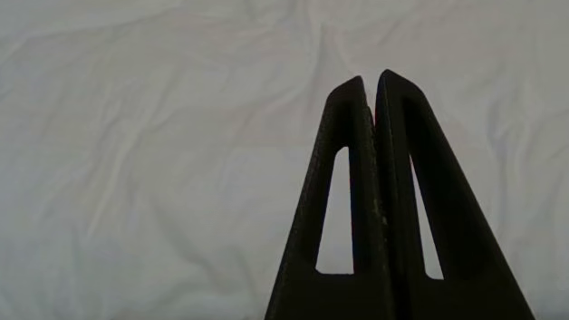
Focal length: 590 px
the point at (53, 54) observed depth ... 565 millimetres.
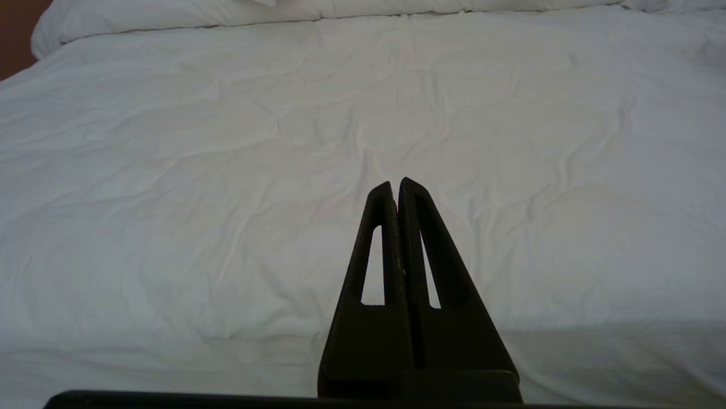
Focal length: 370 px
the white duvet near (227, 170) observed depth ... 550 millimetres.
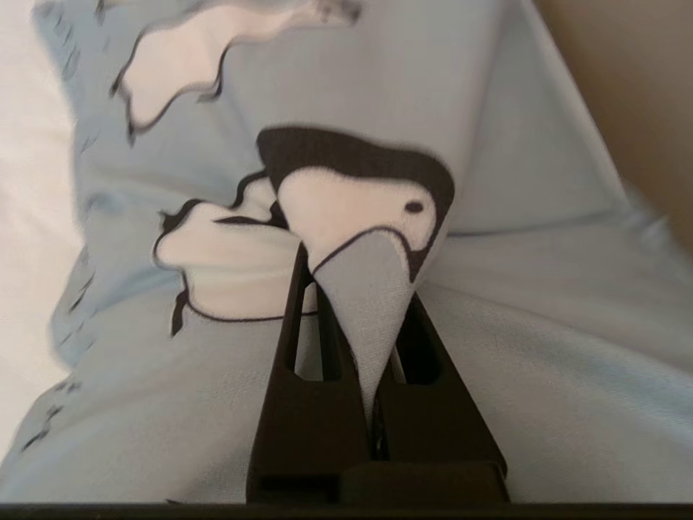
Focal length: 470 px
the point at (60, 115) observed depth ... 458 millimetres.
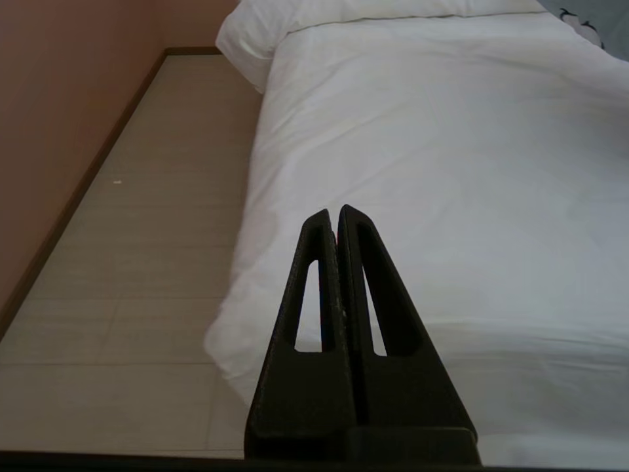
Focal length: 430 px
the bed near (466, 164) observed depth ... 584 millimetres.
